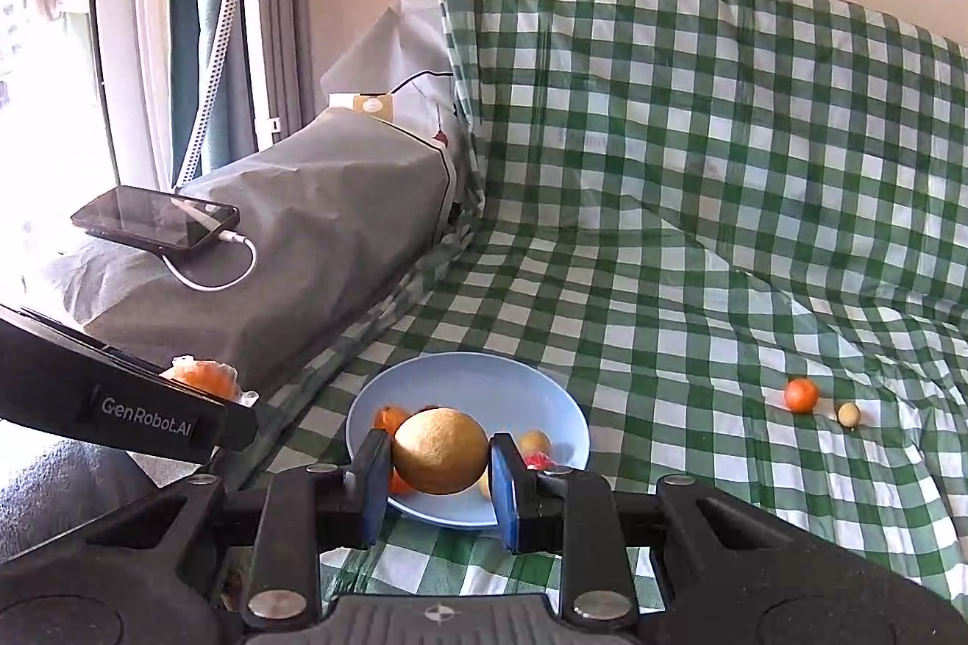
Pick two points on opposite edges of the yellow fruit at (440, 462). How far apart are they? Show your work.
Physical span ≈ 2.2 cm
Edges: (440, 408), (440, 495)
Apparent span = 495 - 408 = 87 px
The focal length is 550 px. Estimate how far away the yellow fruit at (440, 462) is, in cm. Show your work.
Distance = focal length × physical span / apparent span = 550 × 2.2 / 87 = 13.9 cm
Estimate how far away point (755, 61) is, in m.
0.61
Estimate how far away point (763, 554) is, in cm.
6.1
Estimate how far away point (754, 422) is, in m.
0.47
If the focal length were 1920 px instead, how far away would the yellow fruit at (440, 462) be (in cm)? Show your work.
Distance = focal length × physical span / apparent span = 1920 × 2.2 / 87 = 48.6 cm
